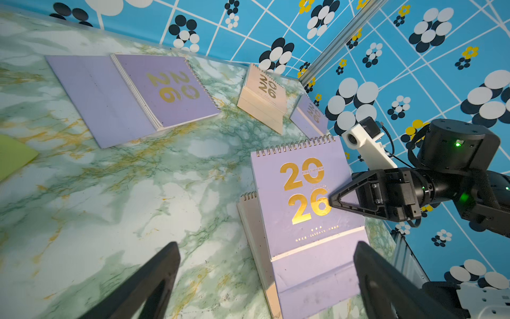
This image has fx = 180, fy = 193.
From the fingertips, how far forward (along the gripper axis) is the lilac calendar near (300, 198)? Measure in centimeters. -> 13.8
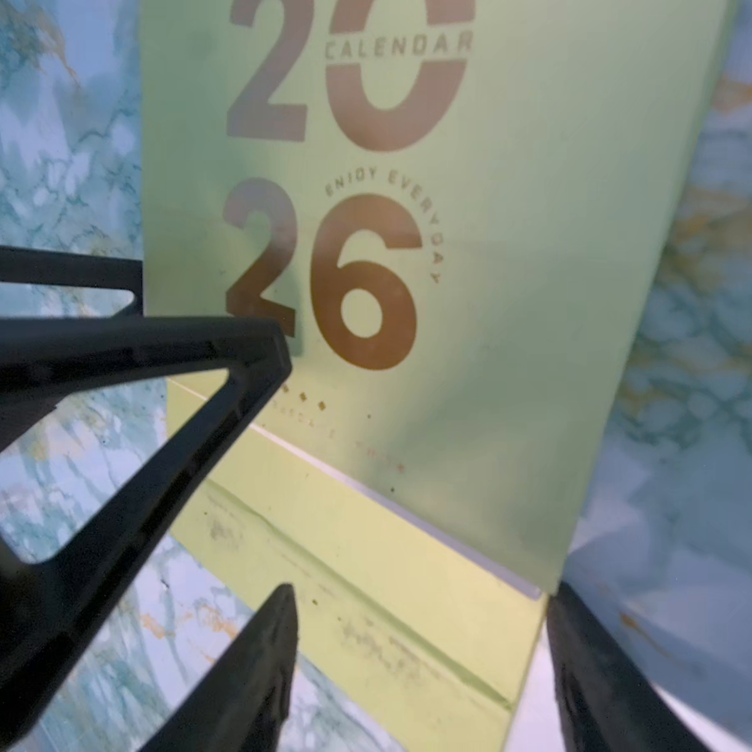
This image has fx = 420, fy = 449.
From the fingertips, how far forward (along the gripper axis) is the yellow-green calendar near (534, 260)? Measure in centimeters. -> 2.0
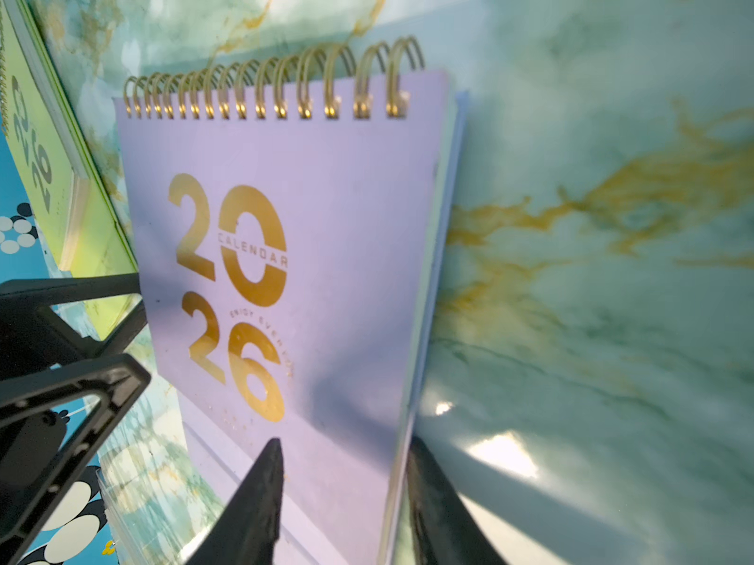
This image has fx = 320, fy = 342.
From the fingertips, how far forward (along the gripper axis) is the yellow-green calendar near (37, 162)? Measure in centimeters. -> 20.1
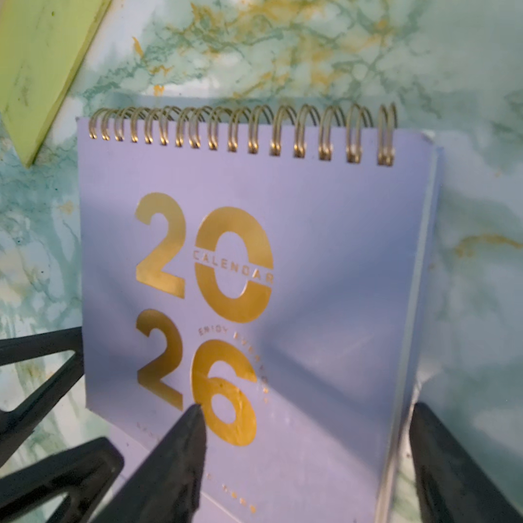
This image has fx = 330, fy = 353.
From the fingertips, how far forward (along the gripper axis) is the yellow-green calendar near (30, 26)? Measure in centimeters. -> 14.7
